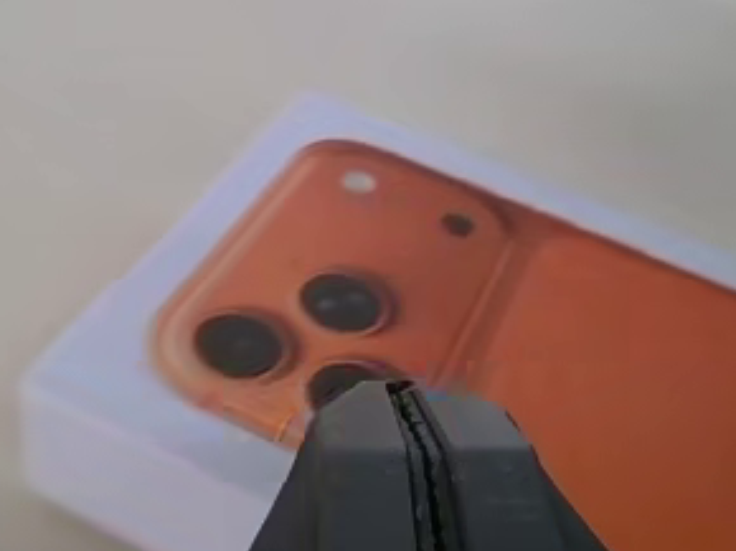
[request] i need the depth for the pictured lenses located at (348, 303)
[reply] Roughly 162 mm
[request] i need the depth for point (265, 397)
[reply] Roughly 144 mm
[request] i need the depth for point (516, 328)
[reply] Roughly 165 mm
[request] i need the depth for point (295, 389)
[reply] Roughly 146 mm
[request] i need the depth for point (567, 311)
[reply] Roughly 170 mm
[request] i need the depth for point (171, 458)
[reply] Roughly 137 mm
